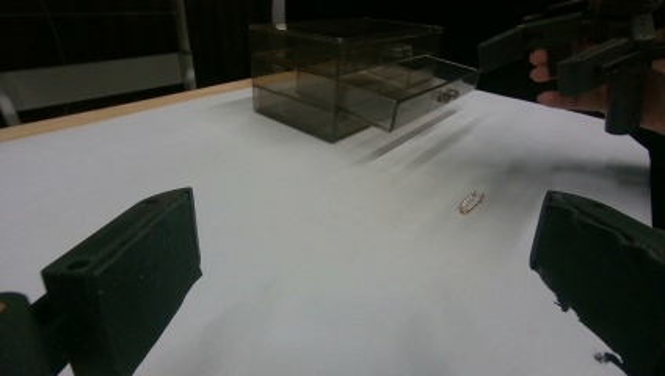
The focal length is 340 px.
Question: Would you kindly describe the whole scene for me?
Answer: A white table holds a smoky, transparent drawer unit with one drawer pulled open, and a small shiny ring-like object lies nearby. Dark gripper jaws frame the view on both sides, and part of a hand and more dark gripper parts can be seen at the upper right. The background is mostly dark.

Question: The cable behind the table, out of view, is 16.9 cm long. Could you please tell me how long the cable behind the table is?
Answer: 16.9 cm

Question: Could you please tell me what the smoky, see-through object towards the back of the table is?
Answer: A small set of drawers

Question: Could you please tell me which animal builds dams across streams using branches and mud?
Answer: The beaver

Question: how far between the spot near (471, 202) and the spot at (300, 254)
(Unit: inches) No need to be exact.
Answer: 6

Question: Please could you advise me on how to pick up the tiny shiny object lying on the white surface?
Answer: Close the jaws on it gently and precisely, as it is thin and could be bent or flicked away.

